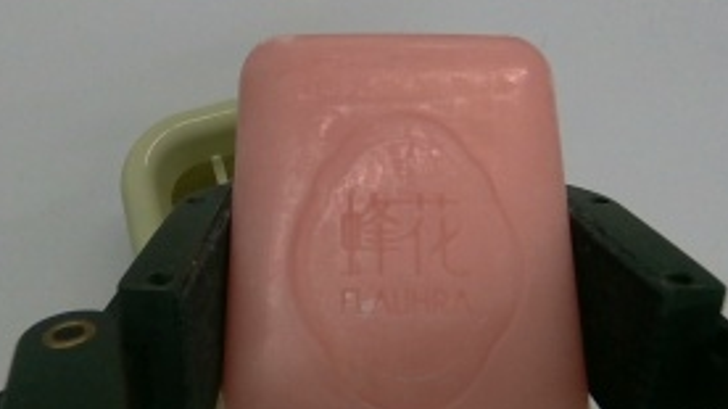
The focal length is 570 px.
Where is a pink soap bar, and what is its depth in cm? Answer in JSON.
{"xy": [404, 378], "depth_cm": 7.0}
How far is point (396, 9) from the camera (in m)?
0.217
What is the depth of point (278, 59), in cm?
8.3
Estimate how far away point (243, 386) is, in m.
0.072
